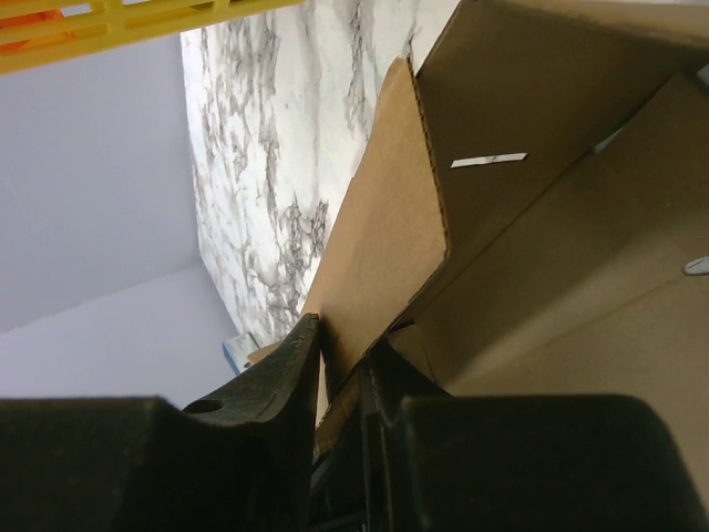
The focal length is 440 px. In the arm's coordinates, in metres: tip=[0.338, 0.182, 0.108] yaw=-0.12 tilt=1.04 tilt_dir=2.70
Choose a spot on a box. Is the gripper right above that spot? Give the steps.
Box: pixel (523, 218)
Spot straight below the gripper: (516, 251)
Offset right in the image ≈ -0.002 m
Offset up in the image ≈ 0.015 m
Image right, in the arm's axes = (cos(yaw), sin(yaw)) = (cos(-0.12), sin(-0.12)) = (0.993, -0.120)
Image up, in the arm's axes = (-sin(yaw), cos(yaw)) = (0.120, 0.993)
Move = offset right × image right + offset up × image up = -0.002 × (0.993, -0.120) + 0.015 × (0.120, 0.993) = (0.000, 0.015) m
New position = tip + move = (0.338, 0.182) + (0.000, 0.015) = (0.338, 0.197) m
Distance to move = √(0.000² + 0.015²) = 0.015 m
Lined up (within 0.02 m)? 0.015 < 0.02, so yes
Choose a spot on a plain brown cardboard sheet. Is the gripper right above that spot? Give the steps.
Plain brown cardboard sheet: pixel (540, 82)
Spot straight below the gripper: (516, 251)
Offset right in the image ≈ 0.025 m
Offset up in the image ≈ 0.078 m
Image right, in the arm's axes = (cos(yaw), sin(yaw)) = (cos(-0.12), sin(-0.12)) = (0.993, -0.120)
Image up, in the arm's axes = (-sin(yaw), cos(yaw)) = (0.120, 0.993)
Move = offset right × image right + offset up × image up = 0.025 × (0.993, -0.120) + 0.078 × (0.120, 0.993) = (0.034, 0.074) m
New position = tip + move = (0.338, 0.182) + (0.034, 0.074) = (0.372, 0.256) m
Distance to move = √(0.034² + 0.074²) = 0.081 m
Lined up (within 0.02 m)? 0.081 ≥ 0.02, so no
